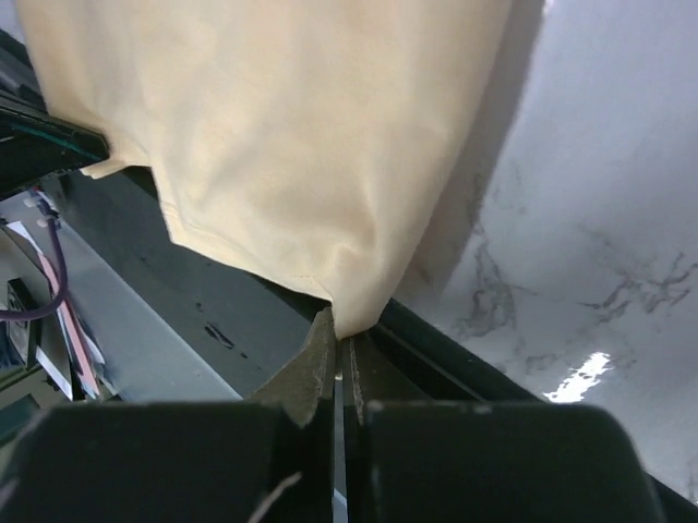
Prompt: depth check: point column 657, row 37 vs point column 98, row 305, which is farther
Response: Point column 98, row 305

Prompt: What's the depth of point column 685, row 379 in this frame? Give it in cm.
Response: 8.9 cm

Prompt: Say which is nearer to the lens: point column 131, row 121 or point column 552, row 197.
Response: Point column 552, row 197

